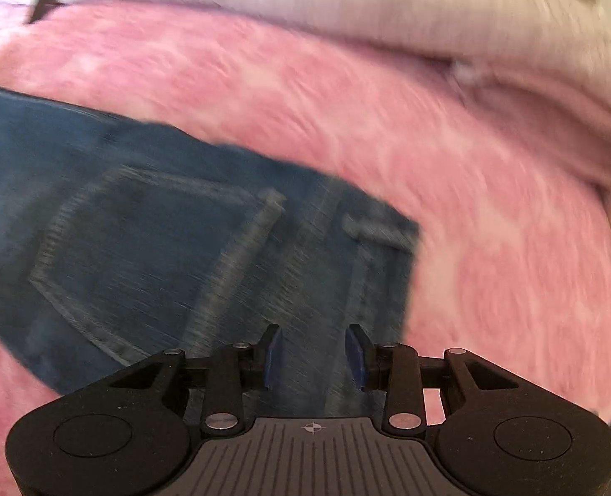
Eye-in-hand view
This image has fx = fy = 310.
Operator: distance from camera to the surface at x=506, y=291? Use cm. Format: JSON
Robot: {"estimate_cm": 28.7}
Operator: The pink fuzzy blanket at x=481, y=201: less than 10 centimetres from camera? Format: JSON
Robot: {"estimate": false}
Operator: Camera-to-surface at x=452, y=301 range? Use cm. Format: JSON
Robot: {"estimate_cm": 26.5}
